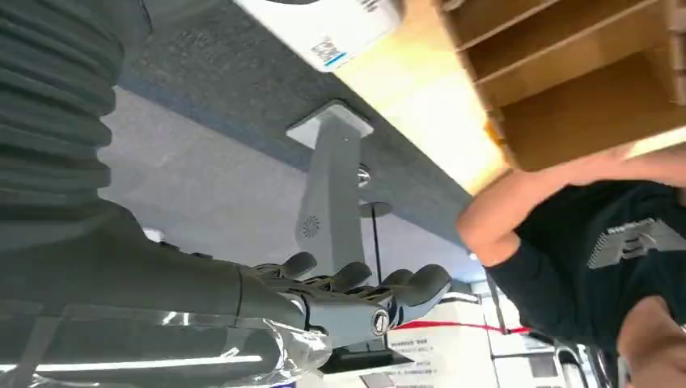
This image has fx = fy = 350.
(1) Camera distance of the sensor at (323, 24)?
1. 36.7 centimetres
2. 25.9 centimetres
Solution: 2
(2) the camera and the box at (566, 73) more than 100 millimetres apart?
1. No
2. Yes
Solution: 2
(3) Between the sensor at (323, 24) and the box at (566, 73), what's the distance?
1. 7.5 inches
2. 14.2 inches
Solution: 1
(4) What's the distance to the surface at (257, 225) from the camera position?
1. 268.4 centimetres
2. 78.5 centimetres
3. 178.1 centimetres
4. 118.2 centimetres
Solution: 1
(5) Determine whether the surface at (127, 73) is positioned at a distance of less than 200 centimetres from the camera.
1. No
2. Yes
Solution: 2
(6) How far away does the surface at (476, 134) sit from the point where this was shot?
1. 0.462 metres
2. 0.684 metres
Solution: 1
